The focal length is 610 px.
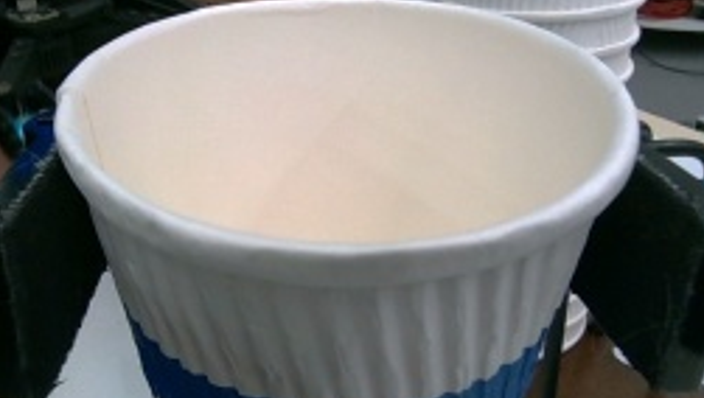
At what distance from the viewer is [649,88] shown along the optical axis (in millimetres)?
2375

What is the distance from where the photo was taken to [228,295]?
2.37 inches

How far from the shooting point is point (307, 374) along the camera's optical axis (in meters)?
0.066

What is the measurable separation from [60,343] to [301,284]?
0.048 m

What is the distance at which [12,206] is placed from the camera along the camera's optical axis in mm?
70

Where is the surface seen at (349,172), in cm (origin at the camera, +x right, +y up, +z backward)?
(-0.1, 0.6, -13.3)

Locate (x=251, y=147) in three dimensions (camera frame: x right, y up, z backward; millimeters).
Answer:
(-21, 11, -123)

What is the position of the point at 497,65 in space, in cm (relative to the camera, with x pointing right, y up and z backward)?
(2.5, 2.3, -10.8)

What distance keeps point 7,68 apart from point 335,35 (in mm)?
174

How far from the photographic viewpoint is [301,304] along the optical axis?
0.195 ft

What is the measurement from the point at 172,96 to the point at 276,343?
0.056 m

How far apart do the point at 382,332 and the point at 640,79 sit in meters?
2.669

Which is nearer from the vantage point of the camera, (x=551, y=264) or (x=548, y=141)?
(x=551, y=264)

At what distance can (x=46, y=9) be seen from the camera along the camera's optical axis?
0.848 feet

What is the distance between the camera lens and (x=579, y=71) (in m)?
0.096

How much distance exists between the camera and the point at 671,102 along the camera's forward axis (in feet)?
7.358

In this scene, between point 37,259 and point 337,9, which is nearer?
point 37,259

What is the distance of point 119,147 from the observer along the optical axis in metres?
0.092

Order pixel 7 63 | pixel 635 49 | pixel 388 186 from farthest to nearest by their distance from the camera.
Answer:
pixel 635 49 → pixel 7 63 → pixel 388 186

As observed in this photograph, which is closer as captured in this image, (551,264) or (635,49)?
(551,264)

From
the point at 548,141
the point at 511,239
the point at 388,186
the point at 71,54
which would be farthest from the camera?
the point at 71,54

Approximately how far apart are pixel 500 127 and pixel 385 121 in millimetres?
26

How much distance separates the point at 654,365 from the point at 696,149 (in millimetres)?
172
